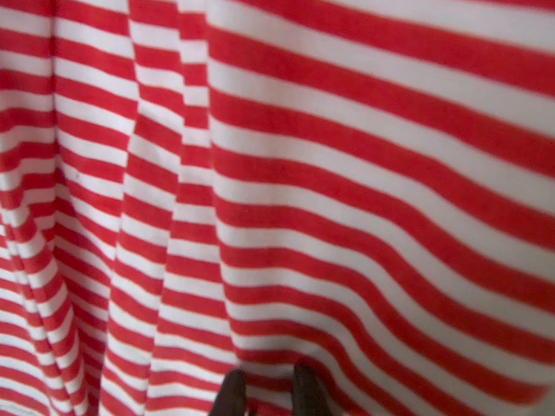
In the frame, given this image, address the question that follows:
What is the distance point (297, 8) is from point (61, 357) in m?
0.127

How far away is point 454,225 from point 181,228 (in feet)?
0.202

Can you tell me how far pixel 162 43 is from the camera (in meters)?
0.078

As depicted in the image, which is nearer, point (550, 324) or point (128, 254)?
point (550, 324)

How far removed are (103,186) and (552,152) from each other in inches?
4.09

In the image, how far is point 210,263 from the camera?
0.300ft

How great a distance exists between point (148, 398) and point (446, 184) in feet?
0.344

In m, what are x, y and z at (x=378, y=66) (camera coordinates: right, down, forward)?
(0.018, -0.024, 0.064)

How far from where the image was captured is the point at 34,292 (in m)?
0.113

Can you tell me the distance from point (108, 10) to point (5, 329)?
0.126 meters

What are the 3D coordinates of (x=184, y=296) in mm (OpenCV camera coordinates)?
(-25, 22, 97)

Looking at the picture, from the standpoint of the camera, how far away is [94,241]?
0.363 feet

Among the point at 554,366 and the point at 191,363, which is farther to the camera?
the point at 191,363

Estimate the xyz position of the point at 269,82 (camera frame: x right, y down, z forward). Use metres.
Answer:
(-0.002, -0.023, 0.068)

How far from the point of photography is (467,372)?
72 millimetres

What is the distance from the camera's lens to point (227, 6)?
62 millimetres

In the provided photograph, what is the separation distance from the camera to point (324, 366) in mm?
89

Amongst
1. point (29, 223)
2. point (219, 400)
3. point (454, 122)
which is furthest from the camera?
point (29, 223)

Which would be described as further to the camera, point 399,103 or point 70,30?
point 70,30

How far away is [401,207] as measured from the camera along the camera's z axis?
0.231ft

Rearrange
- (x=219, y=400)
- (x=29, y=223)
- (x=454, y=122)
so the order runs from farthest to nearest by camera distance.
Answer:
(x=29, y=223), (x=219, y=400), (x=454, y=122)

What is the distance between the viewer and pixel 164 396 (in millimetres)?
112

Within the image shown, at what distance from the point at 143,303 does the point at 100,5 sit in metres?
0.075
